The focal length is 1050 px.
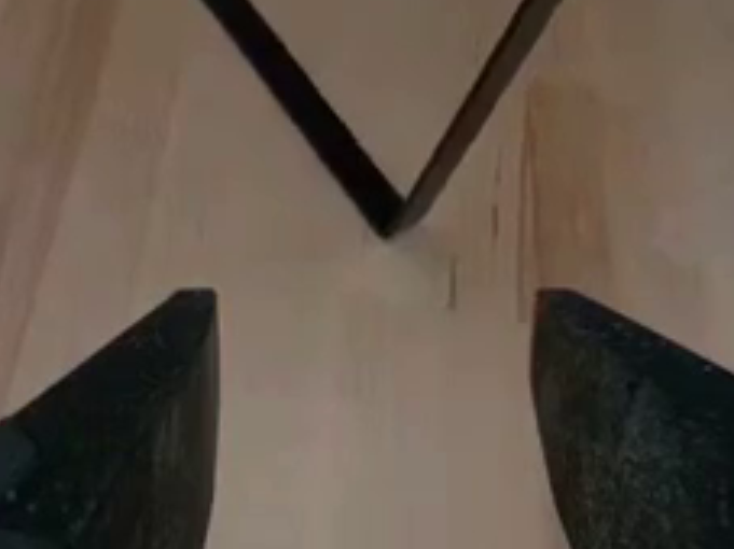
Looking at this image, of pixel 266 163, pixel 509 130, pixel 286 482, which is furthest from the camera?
pixel 509 130

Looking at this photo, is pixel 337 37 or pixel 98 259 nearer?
pixel 98 259

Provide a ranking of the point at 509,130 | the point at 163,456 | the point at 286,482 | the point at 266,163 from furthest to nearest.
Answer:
the point at 509,130, the point at 266,163, the point at 286,482, the point at 163,456

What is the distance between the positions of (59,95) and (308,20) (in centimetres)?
7.1

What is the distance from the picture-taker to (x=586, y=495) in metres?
0.095

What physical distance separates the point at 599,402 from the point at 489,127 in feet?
0.634

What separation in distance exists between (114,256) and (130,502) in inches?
6.71

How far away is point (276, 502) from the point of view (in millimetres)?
219

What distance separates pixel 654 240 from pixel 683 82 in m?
0.057

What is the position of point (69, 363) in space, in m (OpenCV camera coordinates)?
(-0.063, 0.019, 0.220)

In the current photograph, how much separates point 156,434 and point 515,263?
0.192 m

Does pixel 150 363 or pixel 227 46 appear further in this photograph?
pixel 227 46

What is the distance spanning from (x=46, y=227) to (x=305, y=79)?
78 mm

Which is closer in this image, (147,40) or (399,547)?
(399,547)

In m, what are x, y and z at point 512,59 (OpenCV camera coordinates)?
(0.028, -0.042, 0.202)

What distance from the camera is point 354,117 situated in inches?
10.50

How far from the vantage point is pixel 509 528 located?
23.0cm

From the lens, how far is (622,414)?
0.086 metres

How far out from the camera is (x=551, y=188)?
273 mm

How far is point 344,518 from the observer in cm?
22.2

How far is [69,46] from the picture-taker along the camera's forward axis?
25.5 cm

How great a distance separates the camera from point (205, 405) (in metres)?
0.095

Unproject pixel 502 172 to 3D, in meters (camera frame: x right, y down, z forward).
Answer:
(0.034, -0.027, 0.271)
